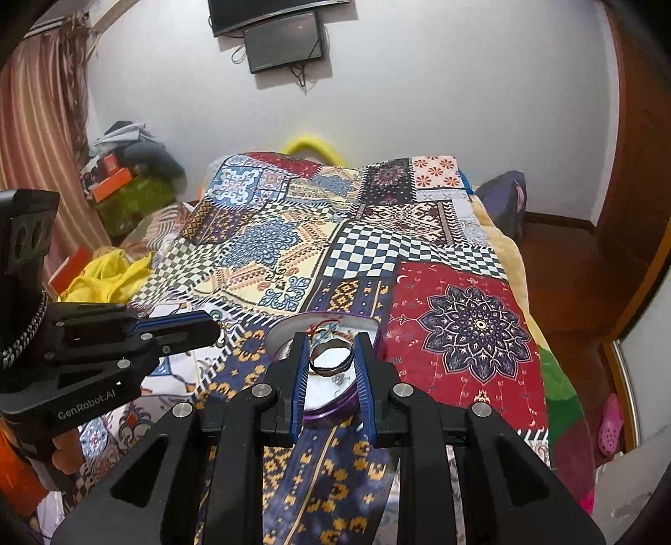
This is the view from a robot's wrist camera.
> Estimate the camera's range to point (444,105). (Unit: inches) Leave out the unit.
39.4
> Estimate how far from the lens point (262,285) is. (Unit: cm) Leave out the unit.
32.0
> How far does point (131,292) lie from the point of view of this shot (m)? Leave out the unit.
0.481
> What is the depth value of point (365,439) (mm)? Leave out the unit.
156
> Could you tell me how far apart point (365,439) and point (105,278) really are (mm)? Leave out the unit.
741
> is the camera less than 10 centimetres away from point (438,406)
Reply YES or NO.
YES
